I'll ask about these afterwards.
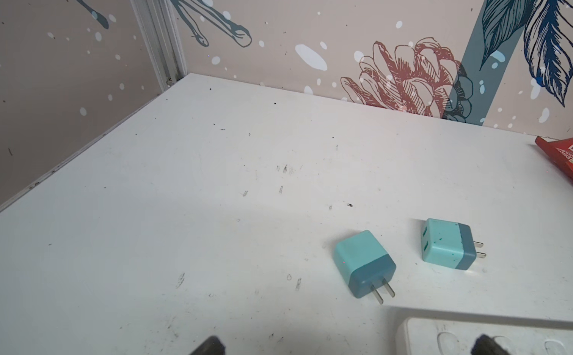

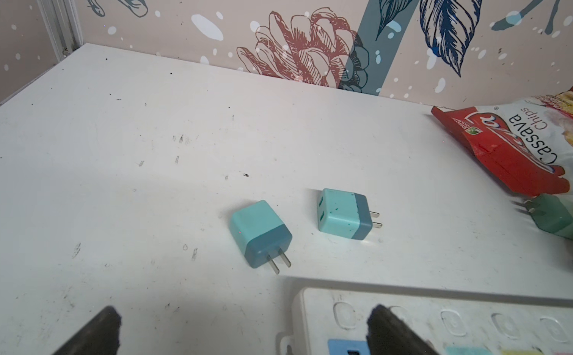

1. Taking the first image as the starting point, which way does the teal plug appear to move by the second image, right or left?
Left
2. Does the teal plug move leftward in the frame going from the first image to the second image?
Yes
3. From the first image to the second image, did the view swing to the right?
Yes
